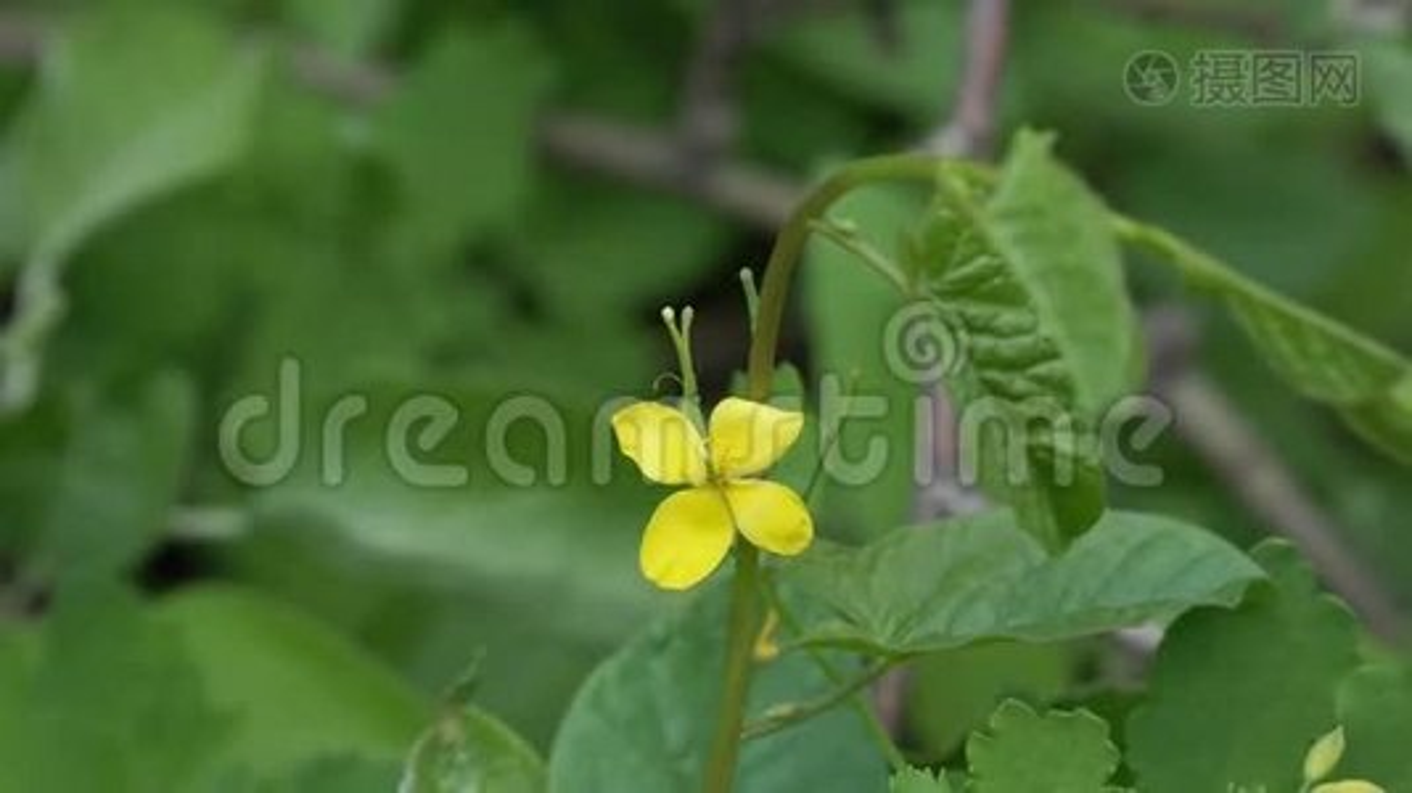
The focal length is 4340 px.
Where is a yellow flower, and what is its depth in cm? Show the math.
Position in the image: (712, 485)
Opposite edges: (683, 413), (725, 553)
Apparent span = √((725 - 683)² + (553 - 413)²) = 146 px
Real span ≈ 1.5 cm
Distance = focal length × real span / apparent span = 4340 × 1.5 / 146 = 44.6 cm
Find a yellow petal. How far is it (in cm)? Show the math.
Position in the image: (686, 537)
Opposite edges: (657, 582), (717, 490)
Apparent span = √((717 - 657)² + (582 - 490)²) = 110 px
Real span ≈ 1.1 cm
Distance = focal length × real span / apparent span = 4340 × 1.1 / 110 = 43.4 cm
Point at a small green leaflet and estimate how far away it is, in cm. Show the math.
Position in the image: (1006, 585)
Opposite edges: (789, 596), (1254, 564)
Apparent span = √((1254 - 789)² + (596 - 564)²) = 466 px
Real span ≈ 5.0 cm
Distance = focal length × real span / apparent span = 4340 × 5.0 / 466 = 46.6 cm
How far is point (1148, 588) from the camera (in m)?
0.464
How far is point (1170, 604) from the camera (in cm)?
46.1
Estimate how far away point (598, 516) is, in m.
0.643
